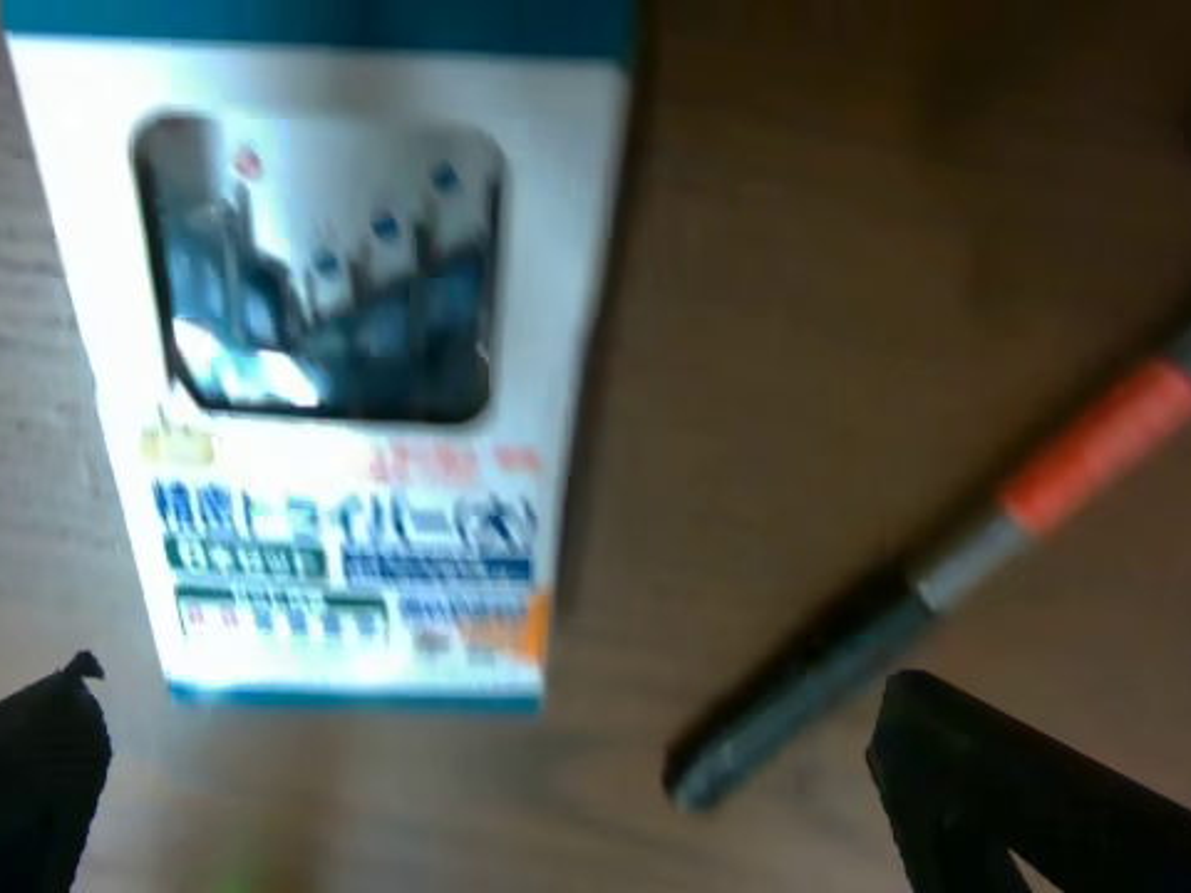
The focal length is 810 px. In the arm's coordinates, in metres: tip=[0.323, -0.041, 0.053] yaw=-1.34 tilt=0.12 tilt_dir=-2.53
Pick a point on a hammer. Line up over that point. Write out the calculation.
Hammer: pixel (911, 594)
Where the gripper would land: (470, 502)
Gap right in the image ≈ 0.093 m
Gap up in the image ≈ -0.035 m
Image right, in the arm's axes = (cos(yaw), sin(yaw)) = (cos(-1.34), sin(-1.34)) = (0.229, -0.973)
Image up, in the arm's axes = (-sin(yaw), cos(yaw)) = (0.973, 0.229)
Move = gap right * image right + gap up * image up = 0.093 * (0.229, -0.973) + (-0.035) * (0.973, 0.229) = (-0.013, -0.099) m
New position = tip + move = (0.323, -0.041) + (-0.013, -0.099) = (0.310, -0.140) m
Length of the move = sqrt((-0.013)^2 + (-0.099)^2) = 0.100 m
Lined up before moving (within 0.02 m)? 0.100 >= 0.02, so no
